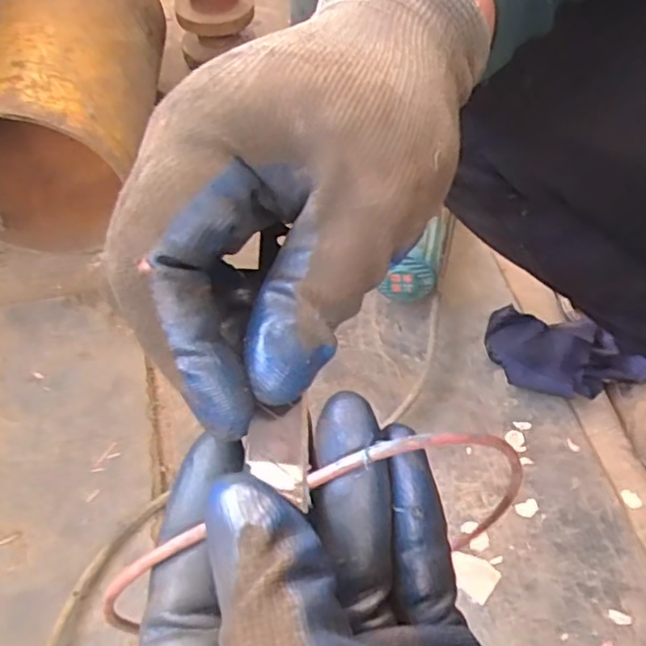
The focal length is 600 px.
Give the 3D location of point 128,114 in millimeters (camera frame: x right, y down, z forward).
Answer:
(-220, -236, 664)

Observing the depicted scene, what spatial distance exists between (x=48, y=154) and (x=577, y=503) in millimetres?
747

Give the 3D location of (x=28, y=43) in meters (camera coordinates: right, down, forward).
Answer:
(-0.311, -0.296, 0.614)

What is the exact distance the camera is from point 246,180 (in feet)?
0.53

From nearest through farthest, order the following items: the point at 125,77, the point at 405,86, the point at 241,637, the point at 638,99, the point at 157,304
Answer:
the point at 241,637, the point at 157,304, the point at 405,86, the point at 638,99, the point at 125,77

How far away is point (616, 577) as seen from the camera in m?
0.53

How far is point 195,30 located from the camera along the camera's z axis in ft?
2.80

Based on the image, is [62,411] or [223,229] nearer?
[223,229]

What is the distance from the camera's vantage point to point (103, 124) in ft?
2.02

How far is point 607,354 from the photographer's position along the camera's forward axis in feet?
2.11

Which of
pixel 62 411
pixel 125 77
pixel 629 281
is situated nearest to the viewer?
pixel 629 281

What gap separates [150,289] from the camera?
0.15 m

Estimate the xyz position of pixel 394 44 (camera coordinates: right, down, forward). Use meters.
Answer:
(0.021, -0.084, 0.179)

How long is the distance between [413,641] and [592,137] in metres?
0.26

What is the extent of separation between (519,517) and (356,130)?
0.48 metres

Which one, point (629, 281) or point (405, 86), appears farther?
point (629, 281)

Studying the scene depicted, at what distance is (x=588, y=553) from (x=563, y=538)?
0.02m

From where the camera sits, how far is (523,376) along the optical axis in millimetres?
599

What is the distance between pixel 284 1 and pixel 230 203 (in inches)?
45.48

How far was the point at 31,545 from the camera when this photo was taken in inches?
21.16

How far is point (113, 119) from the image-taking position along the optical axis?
0.64 metres

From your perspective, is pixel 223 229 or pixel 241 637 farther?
pixel 223 229

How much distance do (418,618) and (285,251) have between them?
111 mm
